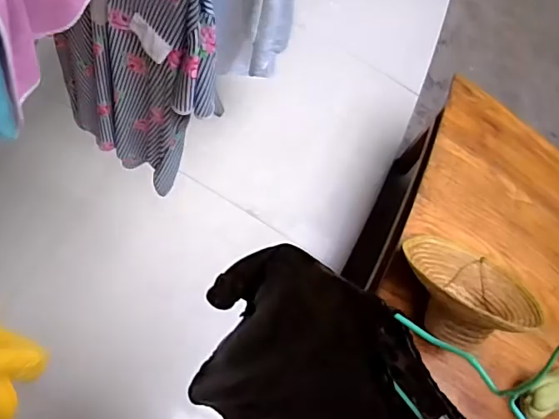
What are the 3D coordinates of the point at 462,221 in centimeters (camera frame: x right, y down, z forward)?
(51.5, 3.3, 135.6)

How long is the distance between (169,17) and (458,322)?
0.877m

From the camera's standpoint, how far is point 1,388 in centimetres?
53.9

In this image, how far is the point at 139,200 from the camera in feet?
5.141

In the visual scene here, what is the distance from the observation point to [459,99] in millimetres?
1459

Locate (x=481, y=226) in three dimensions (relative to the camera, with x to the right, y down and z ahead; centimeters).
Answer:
(58.2, 4.5, 136.6)

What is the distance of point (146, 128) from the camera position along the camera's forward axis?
39.25 inches

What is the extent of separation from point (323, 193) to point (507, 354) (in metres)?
0.896

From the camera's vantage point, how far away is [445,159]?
1395mm

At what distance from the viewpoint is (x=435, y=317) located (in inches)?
47.06

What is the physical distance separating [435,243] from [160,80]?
0.816 metres

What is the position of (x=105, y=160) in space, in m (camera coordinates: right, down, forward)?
(-0.560, -0.159, 1.581)

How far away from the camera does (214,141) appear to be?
1762 mm

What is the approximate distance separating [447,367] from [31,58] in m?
1.163

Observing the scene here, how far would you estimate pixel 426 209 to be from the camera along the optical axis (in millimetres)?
1342

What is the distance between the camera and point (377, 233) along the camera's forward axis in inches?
62.84
